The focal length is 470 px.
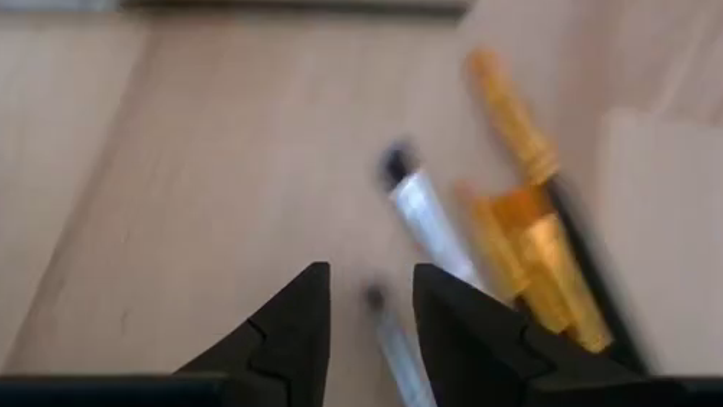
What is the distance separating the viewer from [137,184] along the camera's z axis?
12.6 centimetres

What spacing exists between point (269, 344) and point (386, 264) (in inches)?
2.47

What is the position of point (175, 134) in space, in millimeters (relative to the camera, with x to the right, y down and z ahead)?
(-53, -20, 131)

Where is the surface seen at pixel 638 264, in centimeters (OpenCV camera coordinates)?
(7.7, 1.7, 13.4)

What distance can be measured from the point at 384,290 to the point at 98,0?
4.89 inches

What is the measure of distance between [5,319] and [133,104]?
0.217 feet

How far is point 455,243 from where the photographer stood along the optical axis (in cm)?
12.9

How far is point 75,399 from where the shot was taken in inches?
1.32

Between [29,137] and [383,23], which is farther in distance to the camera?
[383,23]

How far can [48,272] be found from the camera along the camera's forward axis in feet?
0.38

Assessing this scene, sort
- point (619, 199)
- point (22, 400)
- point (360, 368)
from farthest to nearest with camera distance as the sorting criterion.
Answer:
point (619, 199)
point (360, 368)
point (22, 400)

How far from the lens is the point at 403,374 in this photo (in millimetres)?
119

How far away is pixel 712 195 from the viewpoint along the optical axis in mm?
142

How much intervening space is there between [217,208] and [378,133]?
51 millimetres

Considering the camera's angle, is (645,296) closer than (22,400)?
No

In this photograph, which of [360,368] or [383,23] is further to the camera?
[383,23]

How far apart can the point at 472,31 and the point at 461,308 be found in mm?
102

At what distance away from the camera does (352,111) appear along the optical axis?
0.455 ft

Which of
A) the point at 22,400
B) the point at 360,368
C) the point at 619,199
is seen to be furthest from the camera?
the point at 619,199

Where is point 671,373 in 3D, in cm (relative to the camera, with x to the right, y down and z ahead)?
(8.1, 4.5, 12.7)

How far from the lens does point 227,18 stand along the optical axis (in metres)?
0.14

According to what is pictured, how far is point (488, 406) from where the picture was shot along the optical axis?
0.227 ft

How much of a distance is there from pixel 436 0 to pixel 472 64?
1.00 inches
